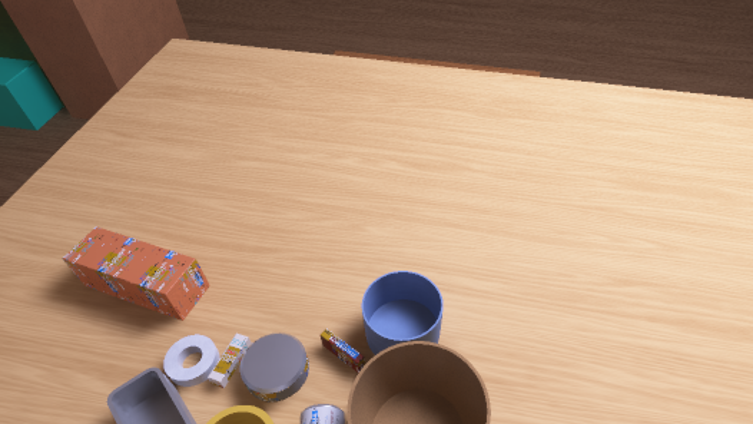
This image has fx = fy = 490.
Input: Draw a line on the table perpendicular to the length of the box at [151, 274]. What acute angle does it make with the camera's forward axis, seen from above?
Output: 23°
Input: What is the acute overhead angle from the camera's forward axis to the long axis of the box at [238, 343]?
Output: 25°
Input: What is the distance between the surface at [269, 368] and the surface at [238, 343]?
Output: 72 mm
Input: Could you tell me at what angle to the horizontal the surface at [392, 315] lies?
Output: 0°
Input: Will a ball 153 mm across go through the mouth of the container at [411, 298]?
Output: no
